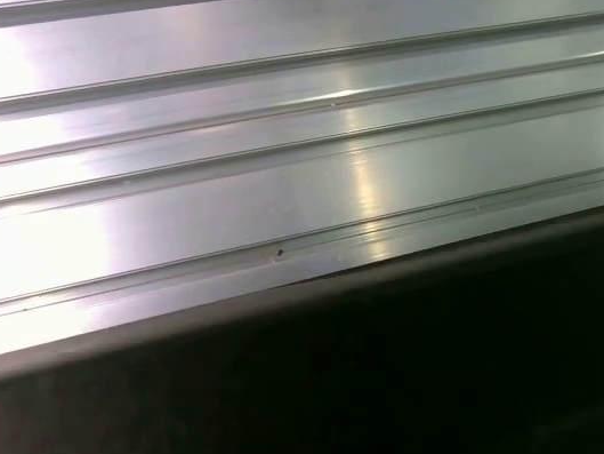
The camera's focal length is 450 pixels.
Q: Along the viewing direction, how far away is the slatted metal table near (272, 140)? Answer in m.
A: I'd say 0.191 m.
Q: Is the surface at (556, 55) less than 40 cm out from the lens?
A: yes
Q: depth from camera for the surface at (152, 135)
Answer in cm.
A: Estimated at 18.5 cm.
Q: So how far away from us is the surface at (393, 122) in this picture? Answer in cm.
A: 20.0 cm or so.
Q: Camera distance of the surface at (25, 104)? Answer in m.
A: Roughly 0.182 m from the viewpoint.
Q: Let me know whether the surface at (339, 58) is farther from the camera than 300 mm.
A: no
